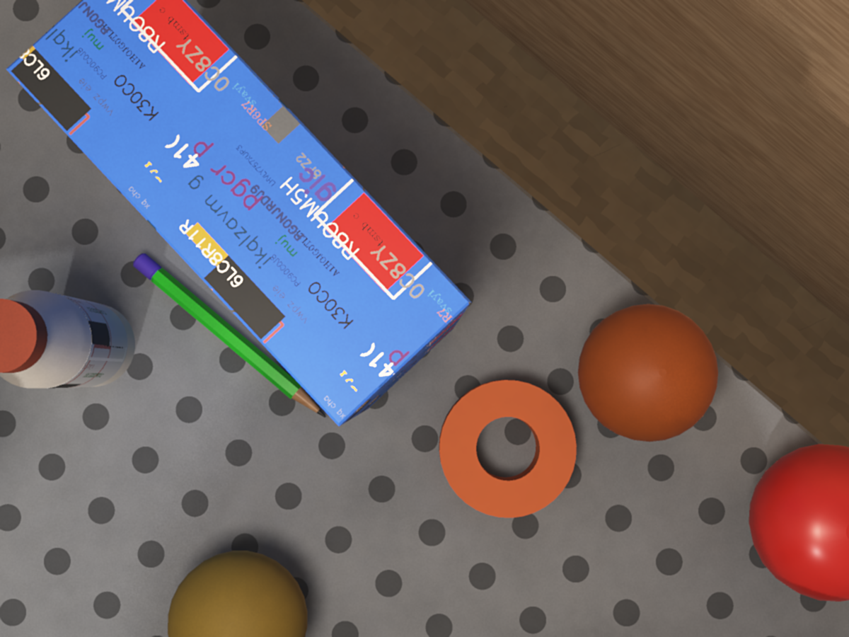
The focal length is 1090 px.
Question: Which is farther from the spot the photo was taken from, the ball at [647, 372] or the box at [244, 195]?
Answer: The ball

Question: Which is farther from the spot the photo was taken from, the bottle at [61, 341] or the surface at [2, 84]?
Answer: The surface at [2, 84]

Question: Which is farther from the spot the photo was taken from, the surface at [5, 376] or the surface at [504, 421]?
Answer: The surface at [504, 421]

